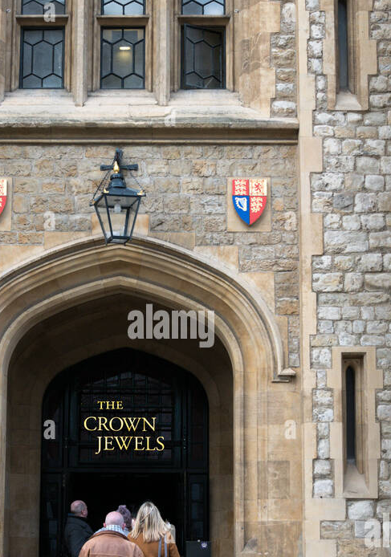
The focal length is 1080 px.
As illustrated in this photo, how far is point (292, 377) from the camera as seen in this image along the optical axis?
1067cm

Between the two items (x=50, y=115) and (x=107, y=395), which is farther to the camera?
(x=107, y=395)

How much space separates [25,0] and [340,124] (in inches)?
149

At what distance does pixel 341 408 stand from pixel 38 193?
12.3 ft

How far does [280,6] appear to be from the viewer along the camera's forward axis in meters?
11.5

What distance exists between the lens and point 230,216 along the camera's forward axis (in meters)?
11.1

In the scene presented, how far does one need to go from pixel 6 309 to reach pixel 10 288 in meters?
0.22

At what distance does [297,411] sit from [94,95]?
13.0 ft

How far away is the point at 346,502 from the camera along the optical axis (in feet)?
33.5

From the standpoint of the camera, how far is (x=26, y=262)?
10.9 metres

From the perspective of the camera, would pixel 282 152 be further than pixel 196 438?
No

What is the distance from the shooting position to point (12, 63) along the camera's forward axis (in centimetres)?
1187

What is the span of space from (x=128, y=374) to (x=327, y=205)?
3.78 metres

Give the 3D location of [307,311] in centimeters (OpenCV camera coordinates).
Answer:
(109, 32, 1066)

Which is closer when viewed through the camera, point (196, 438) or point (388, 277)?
point (388, 277)

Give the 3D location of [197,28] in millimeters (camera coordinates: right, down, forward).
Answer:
(14, -2724, 12106)

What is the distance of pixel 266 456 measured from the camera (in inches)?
415

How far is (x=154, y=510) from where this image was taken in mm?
9033

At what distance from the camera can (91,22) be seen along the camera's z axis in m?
12.0

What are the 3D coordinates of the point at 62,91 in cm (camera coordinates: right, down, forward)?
(-143, -200, 1179)

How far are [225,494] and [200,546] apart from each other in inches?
53.4
